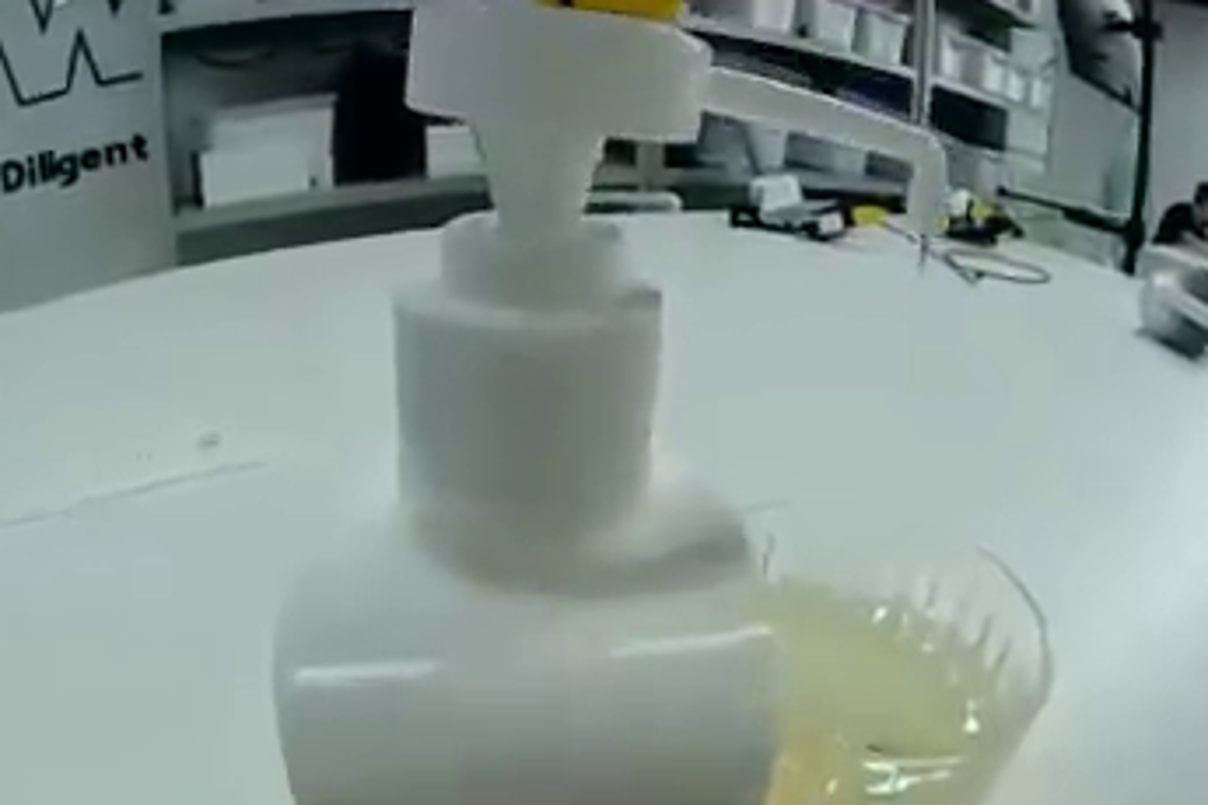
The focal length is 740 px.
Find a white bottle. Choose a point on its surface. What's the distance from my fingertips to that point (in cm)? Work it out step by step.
Where the fingertips would meet: pixel (519, 802), depth ≈ 12.4 cm
White bottle: pixel (526, 656), depth ≈ 7.6 cm
Forward = object depth - fingertip depth = 7.6 - 12.4 = -4.8 cm
Right of the fingertips ≈ 0.2 cm
Down from the fingertips ≈ -3.6 cm
Straight-line distance = √(forward² + right² + down²) = √((-4.8)² + 0.2² + (-3.6)²) = 6.0 cm
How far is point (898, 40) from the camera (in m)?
2.354
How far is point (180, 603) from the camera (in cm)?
27.6
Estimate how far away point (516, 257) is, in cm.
7.0
